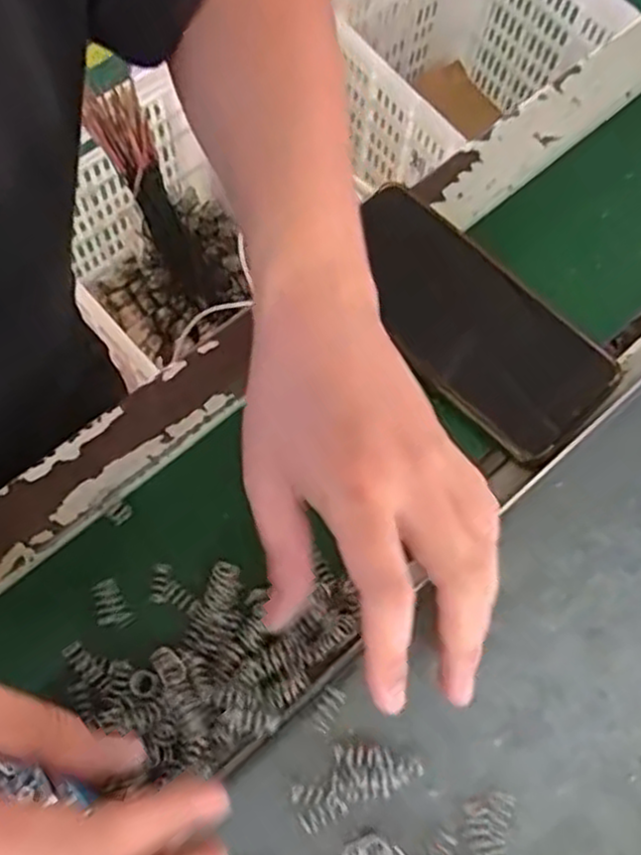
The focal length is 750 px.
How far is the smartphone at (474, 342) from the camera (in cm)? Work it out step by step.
Edge pixels: (361, 209), (599, 405)
Real size parallel to the image plane ≈ 16.2 cm
Size in pixels = √((599 − 361)² + (405 − 209)²) = 308 px
Depth = focal length × real size / size in pixels = 750 × 16.2 / 308 = 39.4 cm
